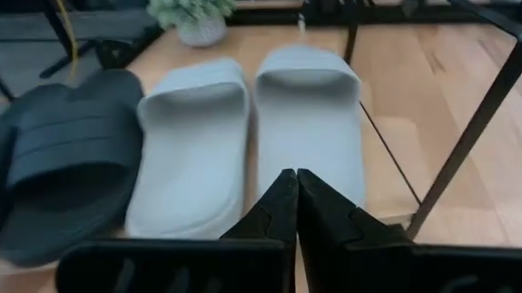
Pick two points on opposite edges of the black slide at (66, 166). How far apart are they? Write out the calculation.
Physical span ≈ 10.0 cm
Edges: (12, 156), (134, 180)
Span in the image = sqrt((134 - 12)^2 + (180 - 156)^2) = 124 px
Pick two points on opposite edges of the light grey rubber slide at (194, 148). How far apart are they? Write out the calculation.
Physical span ≈ 9.2 cm
Edges: (143, 145), (245, 152)
Span in the image = sqrt((245 - 143)^2 + (152 - 145)^2) = 102 px
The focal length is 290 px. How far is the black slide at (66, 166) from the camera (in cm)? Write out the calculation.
Distance from the camera = focal length * physical span / span in the image = 290 * 10.0 / 124 = 23.4 cm
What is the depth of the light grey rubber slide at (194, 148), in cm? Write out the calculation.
Distance from the camera = focal length * physical span / span in the image = 290 * 9.2 / 102 = 26.2 cm
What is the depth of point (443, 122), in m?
0.363
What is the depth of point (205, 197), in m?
0.211
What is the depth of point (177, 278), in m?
0.036
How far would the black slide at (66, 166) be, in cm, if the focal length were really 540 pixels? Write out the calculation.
Distance from the camera = focal length * physical span / span in the image = 540 * 10.0 / 124 = 43.5 cm
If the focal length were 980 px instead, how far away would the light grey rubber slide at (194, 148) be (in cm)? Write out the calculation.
Distance from the camera = focal length * physical span / span in the image = 980 * 9.2 / 102 = 88.4 cm
